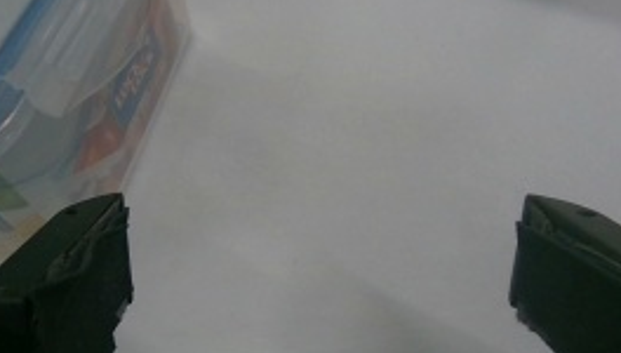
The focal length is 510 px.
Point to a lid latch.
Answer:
[78,60]

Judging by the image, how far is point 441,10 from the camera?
0.197 meters

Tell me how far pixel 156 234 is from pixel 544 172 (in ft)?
0.385

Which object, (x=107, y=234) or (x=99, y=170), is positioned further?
(x=99, y=170)

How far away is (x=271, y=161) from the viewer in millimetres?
162

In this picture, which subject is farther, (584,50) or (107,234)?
(584,50)

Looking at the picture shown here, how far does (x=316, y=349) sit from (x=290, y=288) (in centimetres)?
1.8

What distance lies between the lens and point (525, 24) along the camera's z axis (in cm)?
19.2

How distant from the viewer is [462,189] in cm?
15.5

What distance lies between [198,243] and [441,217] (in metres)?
0.071

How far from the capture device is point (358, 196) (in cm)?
15.5

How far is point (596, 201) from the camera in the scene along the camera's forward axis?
0.498 ft

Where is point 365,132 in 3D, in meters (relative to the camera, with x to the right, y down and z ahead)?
(0.018, -0.014, 0.167)

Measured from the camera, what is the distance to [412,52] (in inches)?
7.32

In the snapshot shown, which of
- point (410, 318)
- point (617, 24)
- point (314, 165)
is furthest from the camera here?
point (617, 24)

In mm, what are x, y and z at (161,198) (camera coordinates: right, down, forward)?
(-46, 7, 156)

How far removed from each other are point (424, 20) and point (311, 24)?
4.2cm

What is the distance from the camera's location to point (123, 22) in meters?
0.149
